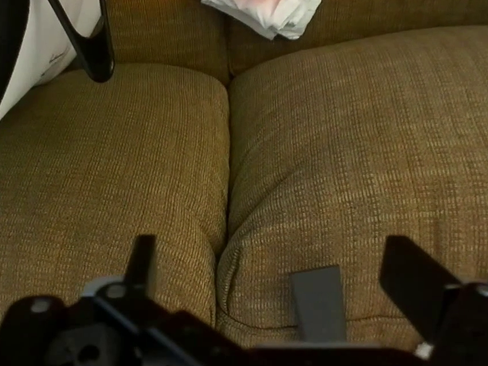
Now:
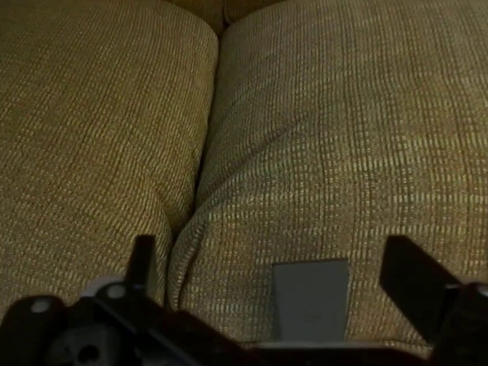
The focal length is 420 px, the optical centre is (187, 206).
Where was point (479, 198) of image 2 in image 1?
[425, 213]
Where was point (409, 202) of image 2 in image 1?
[378, 221]
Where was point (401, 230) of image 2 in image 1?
[375, 240]
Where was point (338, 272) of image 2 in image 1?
[334, 274]
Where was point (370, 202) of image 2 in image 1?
[352, 223]
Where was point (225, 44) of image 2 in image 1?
[233, 96]
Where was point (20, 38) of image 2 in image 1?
[86, 123]
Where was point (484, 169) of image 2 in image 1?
[428, 193]
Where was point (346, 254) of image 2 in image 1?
[339, 260]
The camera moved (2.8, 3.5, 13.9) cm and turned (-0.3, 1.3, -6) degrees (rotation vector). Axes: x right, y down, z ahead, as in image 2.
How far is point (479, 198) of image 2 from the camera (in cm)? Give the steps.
Same point in image 1: (425, 213)
Lens distortion: small
Without the rotation = (425, 213) rotated by (0.3, -1.3, 6) degrees = (411, 235)
Parallax in x = 411 - 479 = -68 px
Pixels from centre = 411 - 187 = 224 px
Depth = (focal length * move right - pixels from centre * move ahead) / parallax = (420 * 2.8 - 224 * 13.9) / (-68) = (1176 - 3113.6) / (-68) = -1937.6 / (-68) = 28.5 cm
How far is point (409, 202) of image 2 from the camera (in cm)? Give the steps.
Same point in image 1: (378, 221)
Lens distortion: small
Without the rotation = (378, 221) rotated by (0.3, -1.3, 6) degrees = (364, 238)
Parallax in x = 364 - 409 = -45 px
Pixels from centre = 364 - 187 = 177 px
Depth = (focal length * move right - pixels from centre * move ahead) / parallax = (420 * 2.8 - 177 * 13.9) / (-45) = (1176 - 2460.3) / (-45) = -1284.3 / (-45) = 28.5 cm
